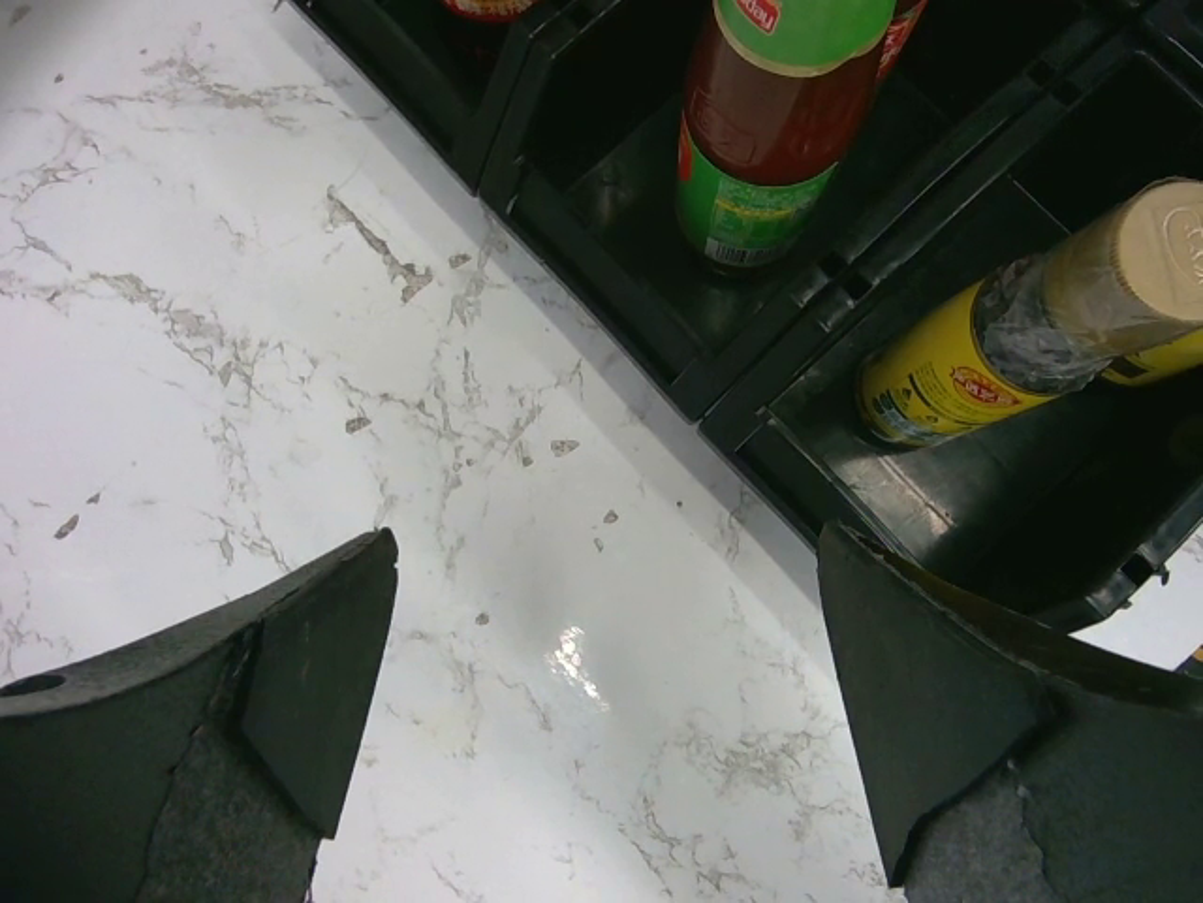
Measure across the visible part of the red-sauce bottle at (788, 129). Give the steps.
Real size ≈ 4.8 cm
Endpoints: (684, 105), (851, 144)
Size in pixels = √((851 - 684)² + (144 - 105)²) = 171 px
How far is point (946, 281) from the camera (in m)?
0.293
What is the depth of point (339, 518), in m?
0.296
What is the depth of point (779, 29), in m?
0.161
